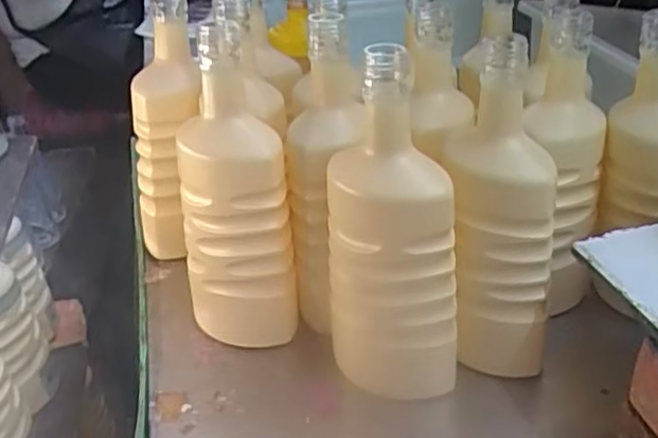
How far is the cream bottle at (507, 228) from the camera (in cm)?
48.6
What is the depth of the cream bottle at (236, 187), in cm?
53.0
